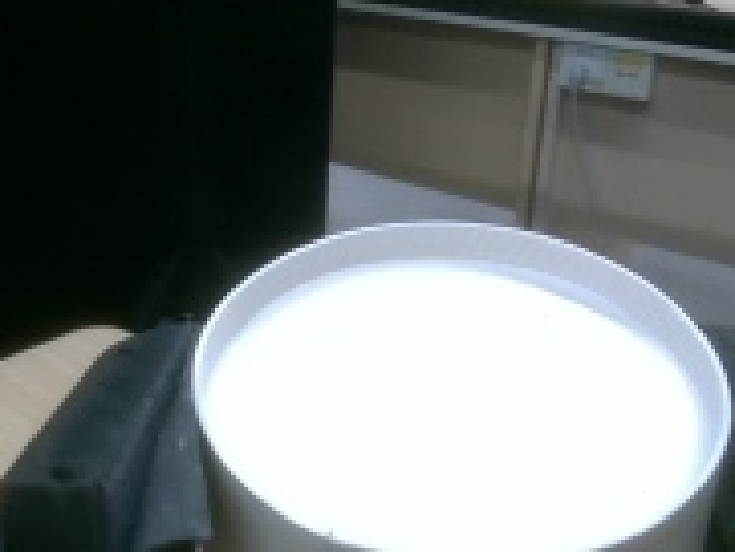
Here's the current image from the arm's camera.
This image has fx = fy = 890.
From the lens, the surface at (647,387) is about 89 mm away.
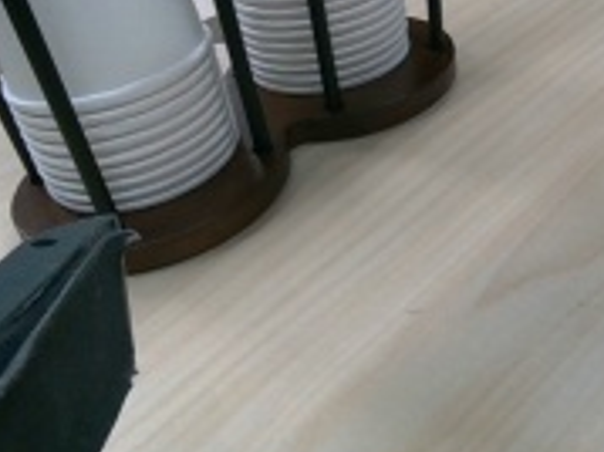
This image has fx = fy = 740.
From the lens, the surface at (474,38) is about 352 mm away.
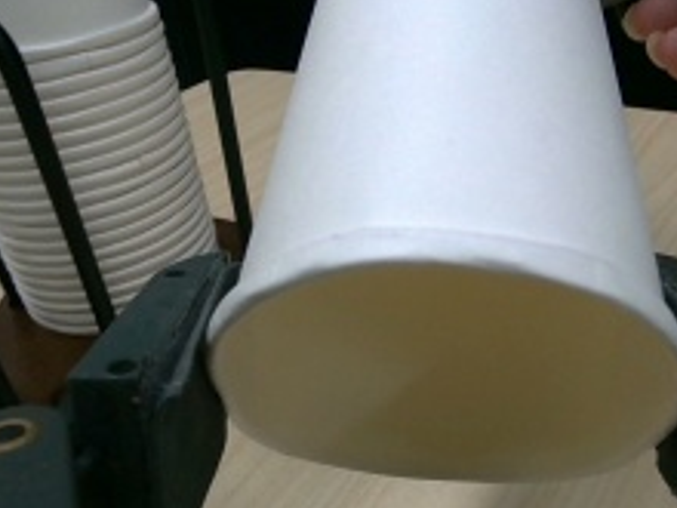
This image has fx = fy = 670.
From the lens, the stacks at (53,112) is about 197 mm away.
